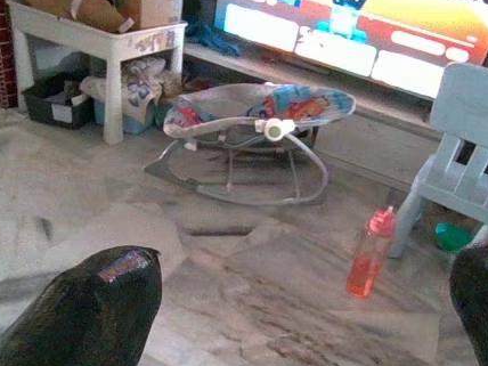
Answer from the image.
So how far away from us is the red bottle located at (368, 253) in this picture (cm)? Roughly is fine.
Approximately 125 centimetres.
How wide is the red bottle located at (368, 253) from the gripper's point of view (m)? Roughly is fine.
Maybe 0.08 metres.
